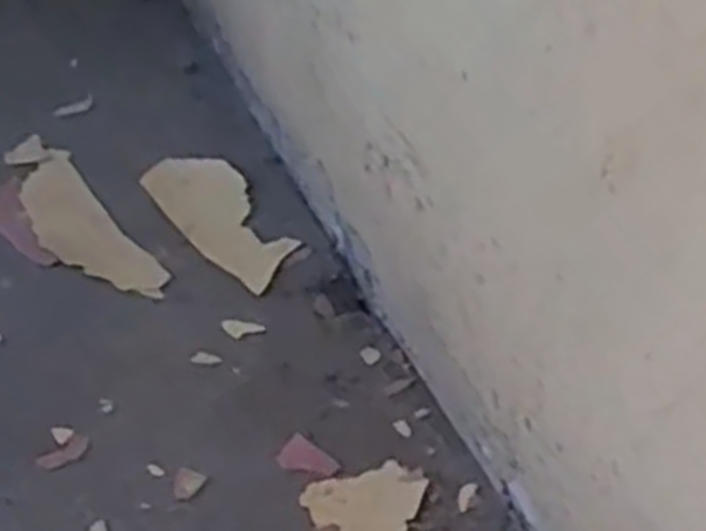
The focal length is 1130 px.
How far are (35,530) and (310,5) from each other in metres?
0.455

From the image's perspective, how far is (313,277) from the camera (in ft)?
3.265

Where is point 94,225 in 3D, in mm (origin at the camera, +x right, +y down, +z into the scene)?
(-239, -37, 1036)

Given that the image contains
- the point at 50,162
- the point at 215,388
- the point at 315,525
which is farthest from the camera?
the point at 50,162

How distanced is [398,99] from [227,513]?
325 mm

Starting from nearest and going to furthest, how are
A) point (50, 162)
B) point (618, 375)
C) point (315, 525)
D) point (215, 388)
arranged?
point (618, 375)
point (315, 525)
point (215, 388)
point (50, 162)

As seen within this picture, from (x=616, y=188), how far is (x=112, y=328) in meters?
0.537

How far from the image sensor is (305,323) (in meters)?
0.963

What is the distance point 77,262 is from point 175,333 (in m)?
0.126

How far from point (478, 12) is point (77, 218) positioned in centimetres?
52.2

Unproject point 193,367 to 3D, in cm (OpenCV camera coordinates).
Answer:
(-13.2, 8.4, 92.7)

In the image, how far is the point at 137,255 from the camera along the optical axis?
3.307ft

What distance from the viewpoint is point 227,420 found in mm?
888

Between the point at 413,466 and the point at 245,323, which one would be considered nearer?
the point at 413,466

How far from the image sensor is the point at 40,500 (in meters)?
0.841

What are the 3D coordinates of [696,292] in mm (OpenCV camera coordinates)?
(157, 12, 519)

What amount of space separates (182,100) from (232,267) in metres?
0.235

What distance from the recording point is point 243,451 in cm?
85.8

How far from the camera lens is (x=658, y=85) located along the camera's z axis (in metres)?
0.495

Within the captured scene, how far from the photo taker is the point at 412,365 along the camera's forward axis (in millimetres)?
912

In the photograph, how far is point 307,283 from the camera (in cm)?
99.1

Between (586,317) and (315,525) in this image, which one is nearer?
(586,317)

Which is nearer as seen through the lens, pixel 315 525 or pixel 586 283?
pixel 586 283
